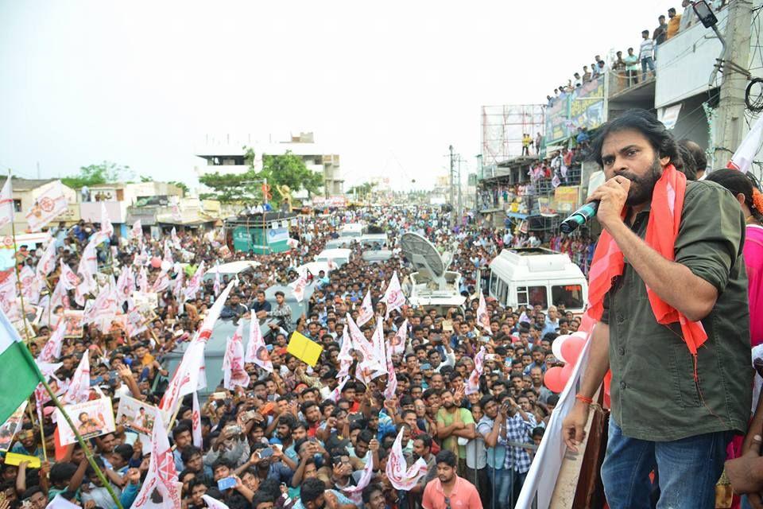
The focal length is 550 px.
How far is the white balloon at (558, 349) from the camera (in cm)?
418.0
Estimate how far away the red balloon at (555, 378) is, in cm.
434.8
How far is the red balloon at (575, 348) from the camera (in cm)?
378.9
